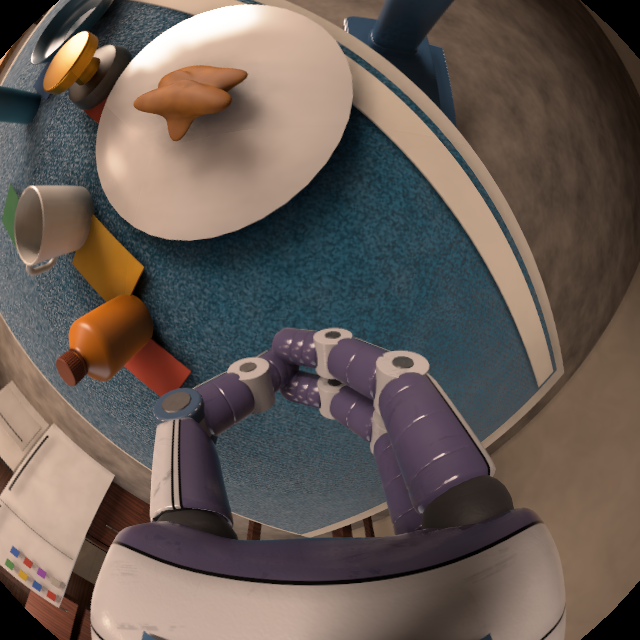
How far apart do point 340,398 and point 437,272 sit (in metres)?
0.24

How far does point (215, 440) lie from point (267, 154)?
23.3 cm

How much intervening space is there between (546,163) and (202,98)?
175.0 centimetres

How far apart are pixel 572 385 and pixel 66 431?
535.1cm

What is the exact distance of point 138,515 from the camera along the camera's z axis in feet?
6.00

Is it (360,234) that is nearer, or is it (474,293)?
(360,234)

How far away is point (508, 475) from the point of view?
1472 millimetres

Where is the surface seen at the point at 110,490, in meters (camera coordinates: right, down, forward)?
(-2.625, 2.137, 1.782)

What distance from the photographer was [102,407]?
0.35 metres

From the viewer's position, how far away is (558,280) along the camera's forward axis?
1101mm

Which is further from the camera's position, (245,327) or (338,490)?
(338,490)

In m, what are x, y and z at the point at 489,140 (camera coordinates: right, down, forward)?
(0.846, -0.896, 0.804)

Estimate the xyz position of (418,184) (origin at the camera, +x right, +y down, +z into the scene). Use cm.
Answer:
(11.0, -15.2, 23.5)

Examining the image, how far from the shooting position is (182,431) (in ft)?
0.20

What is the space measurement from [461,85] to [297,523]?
189.6cm

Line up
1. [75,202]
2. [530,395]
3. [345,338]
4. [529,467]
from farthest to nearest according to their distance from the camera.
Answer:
[529,467], [530,395], [75,202], [345,338]

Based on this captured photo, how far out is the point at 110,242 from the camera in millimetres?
230

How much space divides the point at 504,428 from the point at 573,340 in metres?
1.92

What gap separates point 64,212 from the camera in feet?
0.53

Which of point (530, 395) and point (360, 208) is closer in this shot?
point (360, 208)

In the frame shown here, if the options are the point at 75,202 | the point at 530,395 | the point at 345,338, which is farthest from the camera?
the point at 530,395

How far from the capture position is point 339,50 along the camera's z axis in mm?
148

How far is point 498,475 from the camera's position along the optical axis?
1554mm
